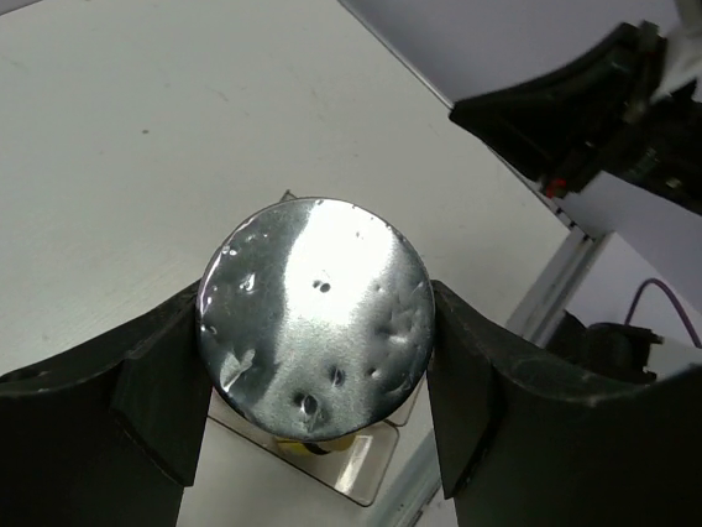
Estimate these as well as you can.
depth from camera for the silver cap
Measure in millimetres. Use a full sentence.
The image puts the silver cap at a depth of 119 mm.
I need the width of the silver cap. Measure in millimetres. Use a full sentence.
The true width of the silver cap is 59 mm.
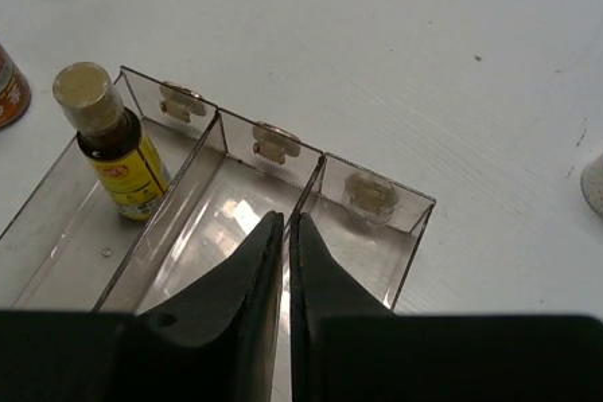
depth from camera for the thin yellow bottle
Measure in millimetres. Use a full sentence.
The image puts the thin yellow bottle at a depth of 294 mm.
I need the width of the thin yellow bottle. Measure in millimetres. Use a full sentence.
The true width of the thin yellow bottle is 35 mm.
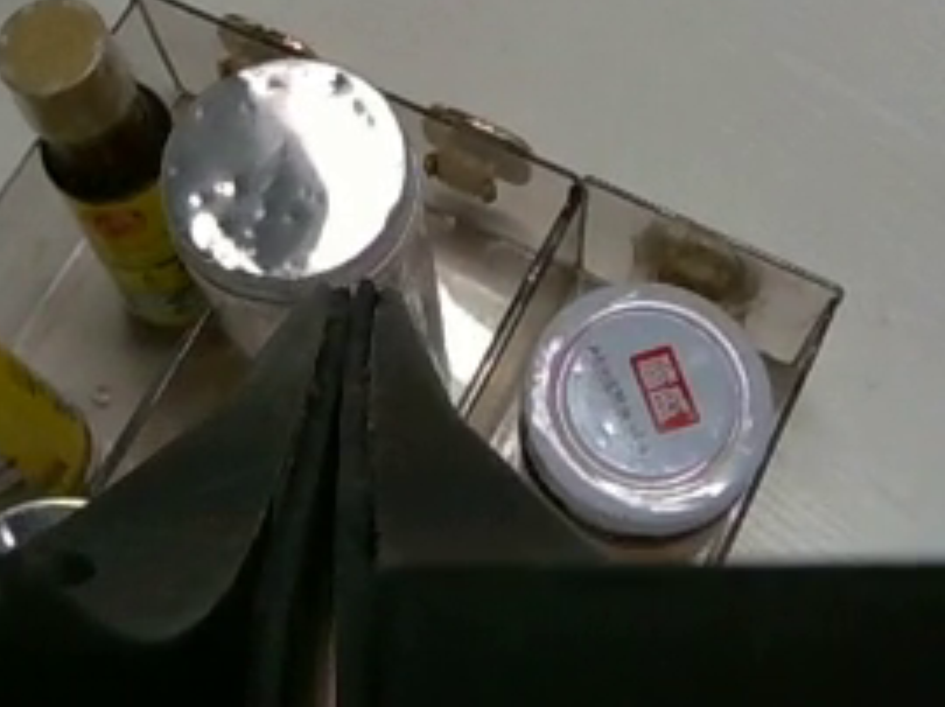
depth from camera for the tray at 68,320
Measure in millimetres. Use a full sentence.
The image puts the tray at 68,320 at a depth of 462 mm.
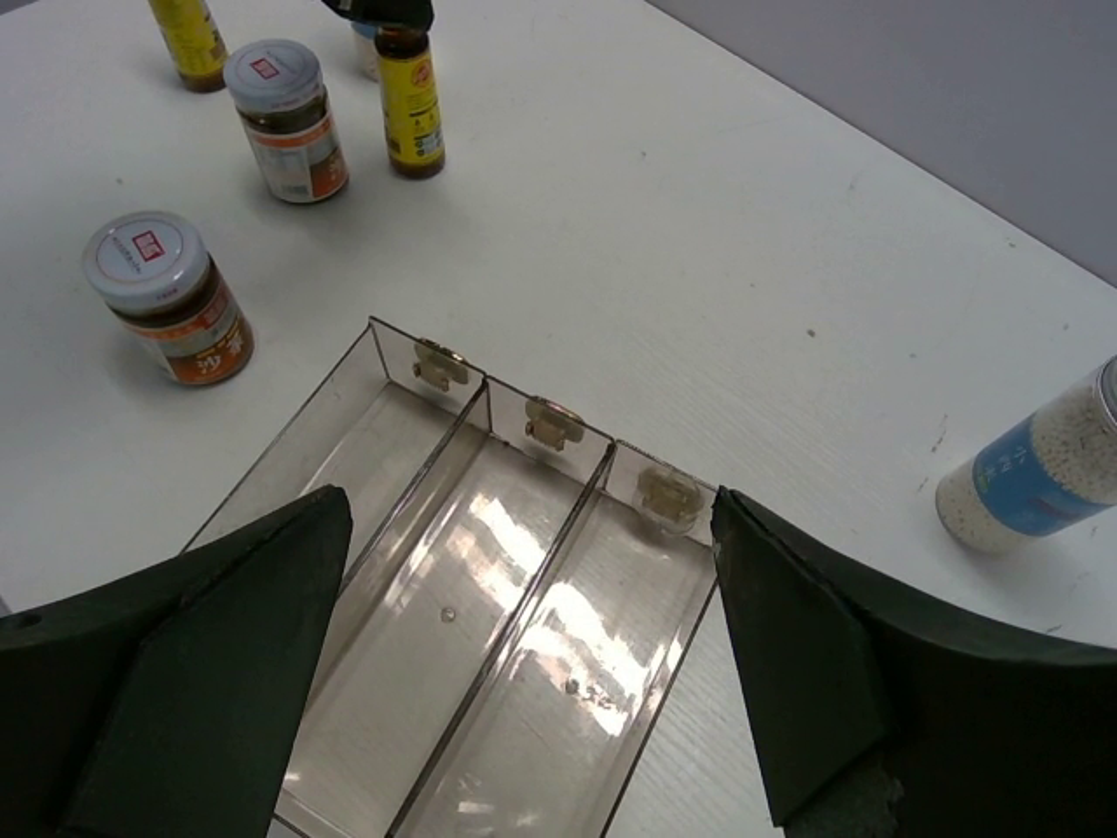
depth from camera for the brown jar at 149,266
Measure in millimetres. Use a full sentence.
The image puts the brown jar at 149,266 at a depth of 363 mm.
